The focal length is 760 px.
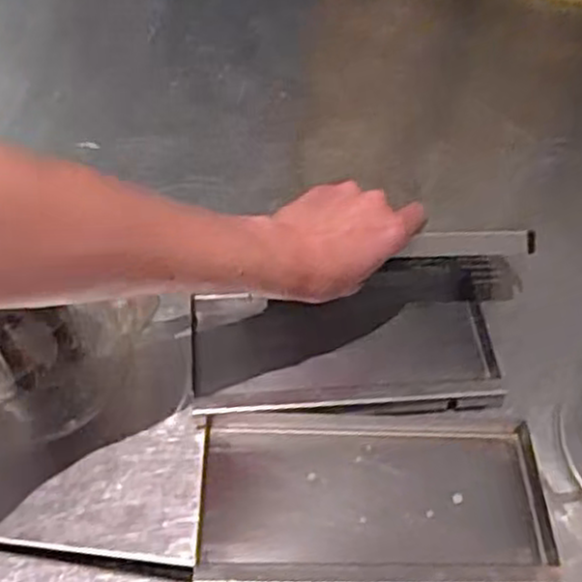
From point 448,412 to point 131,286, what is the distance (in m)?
0.253

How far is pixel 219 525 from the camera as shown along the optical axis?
46.6 cm

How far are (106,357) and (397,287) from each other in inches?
8.92

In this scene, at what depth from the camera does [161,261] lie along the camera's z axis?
1.237 ft

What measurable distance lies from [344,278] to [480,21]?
534 millimetres

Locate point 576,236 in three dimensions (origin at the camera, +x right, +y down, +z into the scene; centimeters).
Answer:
(25.3, -4.8, 65.9)

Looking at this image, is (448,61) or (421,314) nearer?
(421,314)

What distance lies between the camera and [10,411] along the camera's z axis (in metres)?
0.512

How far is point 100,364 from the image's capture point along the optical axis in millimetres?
532

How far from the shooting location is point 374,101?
72.7cm

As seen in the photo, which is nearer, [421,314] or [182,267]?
[182,267]

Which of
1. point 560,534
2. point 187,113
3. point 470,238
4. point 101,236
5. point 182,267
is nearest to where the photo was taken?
point 101,236

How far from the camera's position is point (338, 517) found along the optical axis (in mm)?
472

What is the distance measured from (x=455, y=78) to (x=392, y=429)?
1.418 ft

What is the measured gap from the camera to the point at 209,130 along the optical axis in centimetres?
72.4

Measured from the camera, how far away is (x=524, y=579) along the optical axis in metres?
0.435

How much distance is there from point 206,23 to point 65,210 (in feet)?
1.792

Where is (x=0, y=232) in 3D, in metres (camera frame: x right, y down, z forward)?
(-0.114, -0.023, 0.305)

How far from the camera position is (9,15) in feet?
2.746

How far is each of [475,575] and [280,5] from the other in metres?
0.659

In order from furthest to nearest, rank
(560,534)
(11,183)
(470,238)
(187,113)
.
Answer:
1. (187,113)
2. (470,238)
3. (560,534)
4. (11,183)

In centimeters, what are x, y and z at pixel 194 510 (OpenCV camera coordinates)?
(-6.1, 13.9, 48.0)
